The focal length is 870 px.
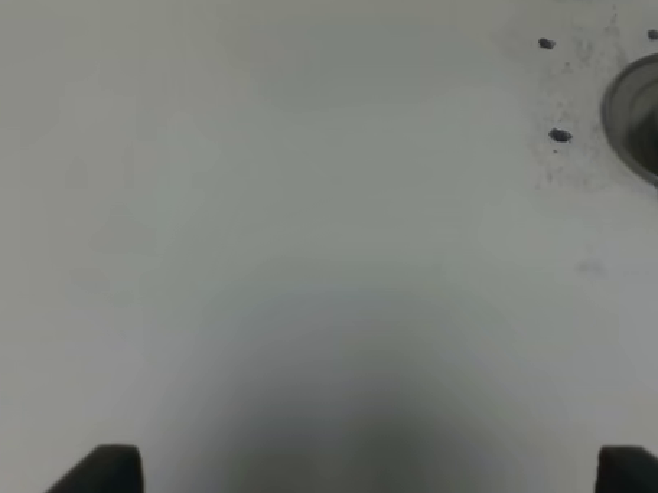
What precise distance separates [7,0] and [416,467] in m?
0.325

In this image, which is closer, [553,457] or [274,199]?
[553,457]

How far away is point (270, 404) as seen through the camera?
35.4 cm

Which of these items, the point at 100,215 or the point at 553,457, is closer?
the point at 553,457

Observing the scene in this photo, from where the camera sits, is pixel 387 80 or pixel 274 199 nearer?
pixel 274 199

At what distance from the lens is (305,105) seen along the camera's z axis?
0.442 metres

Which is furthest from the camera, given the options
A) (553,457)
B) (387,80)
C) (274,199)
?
(387,80)

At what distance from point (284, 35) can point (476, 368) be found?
0.211m

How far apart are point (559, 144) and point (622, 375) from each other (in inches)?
4.92

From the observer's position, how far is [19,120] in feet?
1.407

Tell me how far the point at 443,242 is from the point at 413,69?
0.353 feet

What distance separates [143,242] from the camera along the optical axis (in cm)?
39.4

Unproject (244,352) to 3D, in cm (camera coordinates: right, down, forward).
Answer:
(-3.5, 4.4, 36.6)

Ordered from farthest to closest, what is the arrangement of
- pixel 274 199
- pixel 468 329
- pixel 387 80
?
pixel 387 80 → pixel 274 199 → pixel 468 329

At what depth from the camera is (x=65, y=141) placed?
0.423 m

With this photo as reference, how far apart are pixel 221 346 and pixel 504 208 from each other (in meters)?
0.148

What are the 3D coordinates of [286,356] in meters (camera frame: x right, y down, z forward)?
(-0.018, 0.046, 0.366)

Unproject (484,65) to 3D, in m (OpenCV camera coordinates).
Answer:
(0.082, -0.095, 0.462)

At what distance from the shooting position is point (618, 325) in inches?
14.95

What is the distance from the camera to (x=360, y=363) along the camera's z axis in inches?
14.38

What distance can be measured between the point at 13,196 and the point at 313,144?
0.140m

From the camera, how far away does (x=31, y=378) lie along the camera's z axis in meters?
0.356

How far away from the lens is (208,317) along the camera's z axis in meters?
0.375
